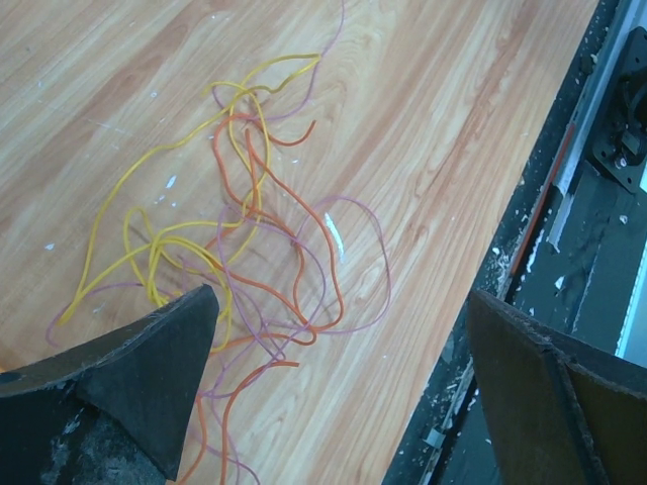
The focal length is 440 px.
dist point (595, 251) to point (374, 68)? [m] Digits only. 0.254
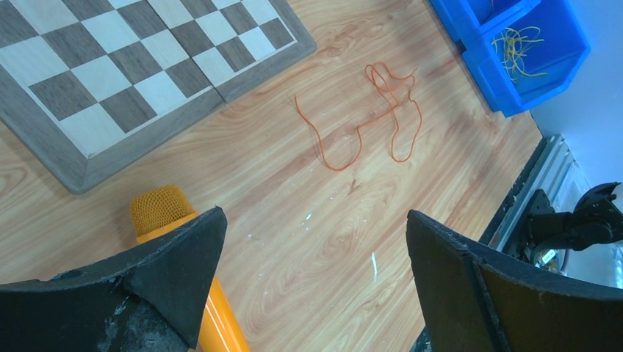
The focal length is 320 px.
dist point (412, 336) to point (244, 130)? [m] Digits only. 0.320
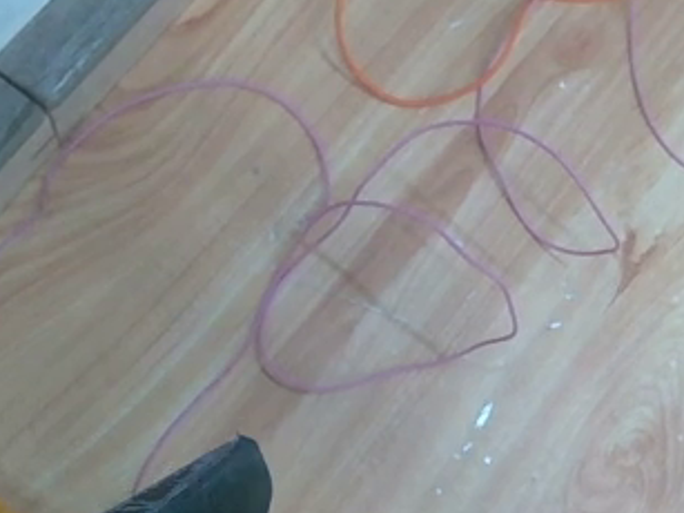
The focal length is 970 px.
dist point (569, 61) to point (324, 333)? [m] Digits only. 0.127
